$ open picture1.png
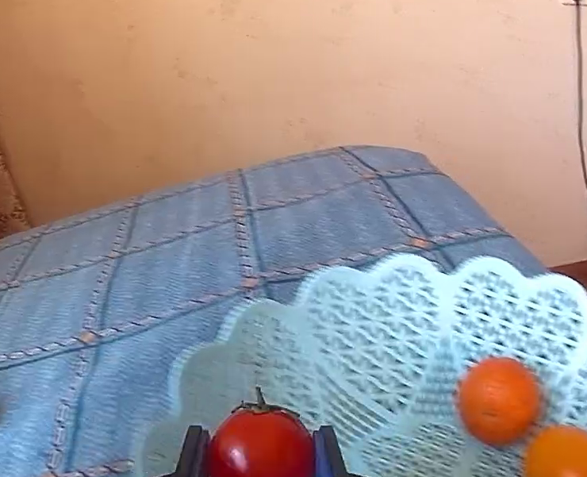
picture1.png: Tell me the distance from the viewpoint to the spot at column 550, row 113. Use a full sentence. The spot at column 550, row 113 sits 117.4 cm from the camera.
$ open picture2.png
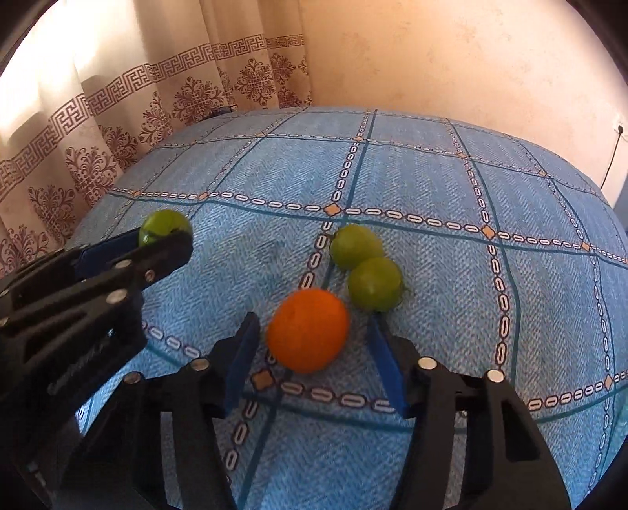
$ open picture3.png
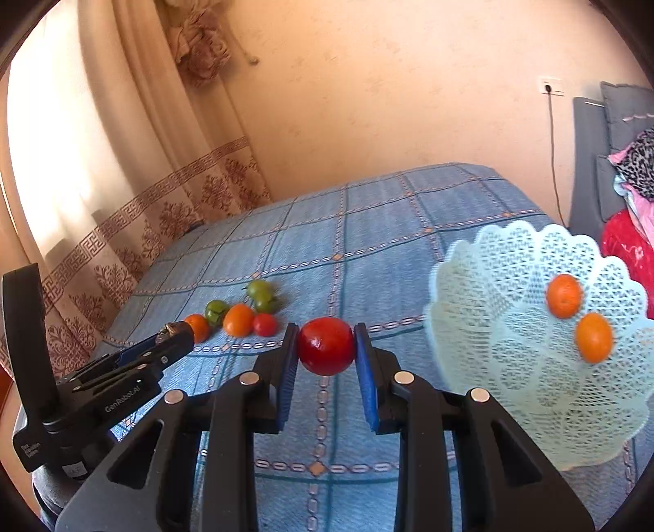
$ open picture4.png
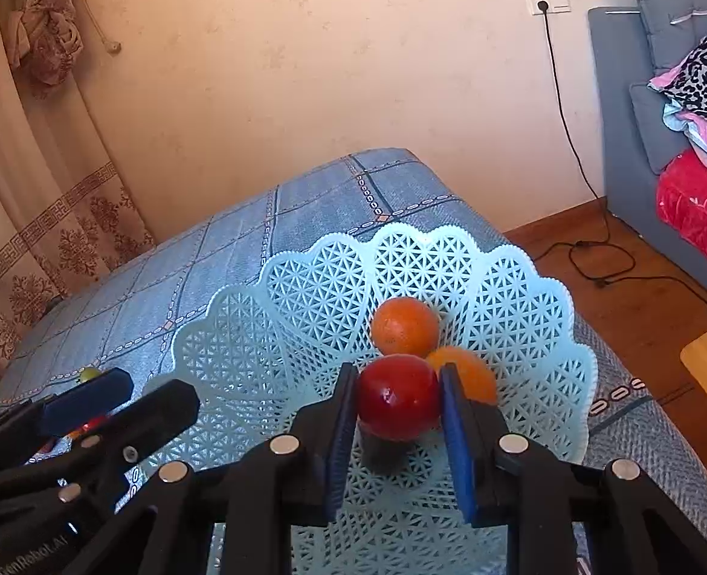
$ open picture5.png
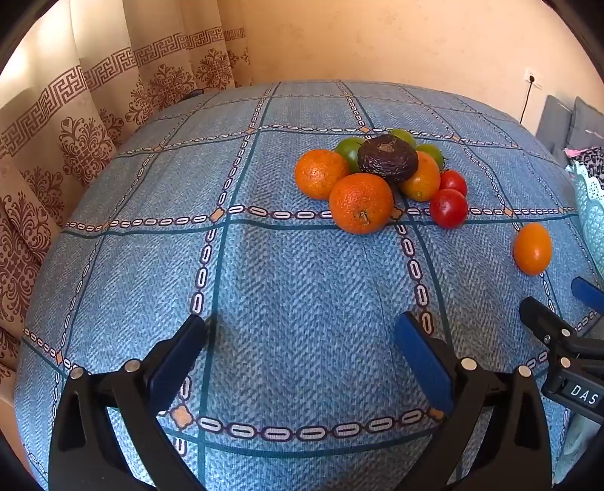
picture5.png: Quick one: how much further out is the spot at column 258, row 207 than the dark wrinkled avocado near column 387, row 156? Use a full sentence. The depth of the spot at column 258, row 207 exceeds that of the dark wrinkled avocado near column 387, row 156 by 2.8 cm.
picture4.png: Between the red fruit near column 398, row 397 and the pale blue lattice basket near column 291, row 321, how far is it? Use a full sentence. A string stretched from the pale blue lattice basket near column 291, row 321 to the red fruit near column 398, row 397 would measure 15.0 cm.
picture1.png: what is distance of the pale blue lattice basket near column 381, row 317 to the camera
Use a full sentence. Judging by eye, the pale blue lattice basket near column 381, row 317 is 23.4 cm from the camera.
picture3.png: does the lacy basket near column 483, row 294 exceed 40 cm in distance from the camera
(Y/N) N
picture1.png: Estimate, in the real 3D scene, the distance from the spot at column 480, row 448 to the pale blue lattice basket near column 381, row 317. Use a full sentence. The distance of the spot at column 480, row 448 from the pale blue lattice basket near column 381, row 317 is about 7.9 cm.
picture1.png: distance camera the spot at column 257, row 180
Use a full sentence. The image puts the spot at column 257, row 180 at a depth of 52.5 cm.
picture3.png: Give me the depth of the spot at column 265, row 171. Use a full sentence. The spot at column 265, row 171 lies at roughly 115.1 cm from the camera.
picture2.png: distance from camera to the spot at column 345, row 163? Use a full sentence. The spot at column 345, row 163 sits 22.1 cm from the camera.
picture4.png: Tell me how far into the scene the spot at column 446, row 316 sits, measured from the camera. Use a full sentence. In camera coordinates, the spot at column 446, row 316 has a depth of 21.4 cm.
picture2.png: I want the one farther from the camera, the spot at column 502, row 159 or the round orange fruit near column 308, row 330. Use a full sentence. Comparing the spot at column 502, row 159 with the round orange fruit near column 308, row 330, the object at greater depth is the spot at column 502, row 159.
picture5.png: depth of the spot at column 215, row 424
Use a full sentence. The spot at column 215, row 424 is at a depth of 8.2 cm.
